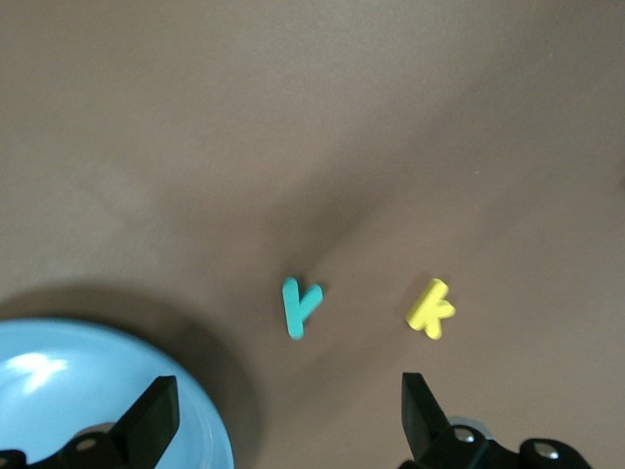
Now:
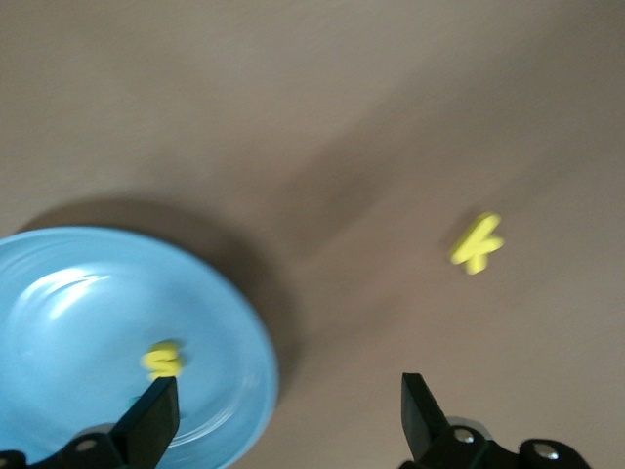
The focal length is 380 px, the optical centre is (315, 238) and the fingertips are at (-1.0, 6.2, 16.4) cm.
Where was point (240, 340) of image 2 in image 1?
[198, 426]
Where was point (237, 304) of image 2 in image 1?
[192, 389]
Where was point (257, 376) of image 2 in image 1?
[217, 464]
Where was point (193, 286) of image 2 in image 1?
[146, 373]
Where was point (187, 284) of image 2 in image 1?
[139, 372]
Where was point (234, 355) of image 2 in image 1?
[194, 441]
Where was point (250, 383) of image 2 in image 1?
out of view
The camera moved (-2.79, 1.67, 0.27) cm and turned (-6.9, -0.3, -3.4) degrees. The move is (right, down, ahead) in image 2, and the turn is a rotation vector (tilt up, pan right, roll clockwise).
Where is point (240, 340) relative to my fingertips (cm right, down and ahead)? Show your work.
Match in image 1: (198, 426)
Lens distortion: small
With the camera's turn undone = (198, 426) rotated by (6.9, 0.3, 3.4) degrees = (197, 365)
Parallax in x = 197 − 240 = -43 px
Pixels from centre = 197 − 315 = -118 px
Depth = (focal length × move right − pixels from centre × move ahead) / parallax = (380 × (-2.79) − (-118) × 0.27) / (-43) = (-1060.2 − (-31.86)) / (-43) = -1028.34 / (-43) = 23.9 cm
Right of the camera = (x − centre x) × depth / focal length = (240 − 315) × 23.9 / 380 = -4.7 cm
Down from the camera = (y − centre y) × depth / focal length = (340 − 238) × 23.9 / 380 = 6.4 cm
Offset = (right, down, depth) − fingertips = (-4.7, 6.4, 23.9) − (-1.0, 6.2, 16.4) = (-3.7, 0.2, 7.5) cm
Would the fingertips close on that exact spot? no
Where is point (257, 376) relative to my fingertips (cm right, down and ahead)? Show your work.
Match in image 1: (217, 464)
Lens distortion: small
With the camera's turn undone = (217, 464) rotated by (6.9, 0.3, 3.4) degrees = (214, 400)
Parallax in x = 214 − 257 = -43 px
Pixels from centre = 214 − 315 = -101 px
Depth = (focal length × move right − pixels from centre × move ahead) / parallax = (380 × (-2.79) − (-101) × 0.27) / (-43) = (-1060.2 − (-27.27)) / (-43) = -1032.93 / (-43) = 24.0 cm
Right of the camera = (x − centre x) × depth / focal length = (257 − 315) × 24.0 / 380 = -3.7 cm
Down from the camera = (y − centre y) × depth / focal length = (376 − 238) × 24.0 / 380 = 8.7 cm
Offset = (right, down, depth) − fingertips = (-3.7, 8.7, 24.0) − (-1.0, 6.2, 16.4) = (-2.7, 2.5, 7.6) cm
Would the fingertips close on that exact spot? no
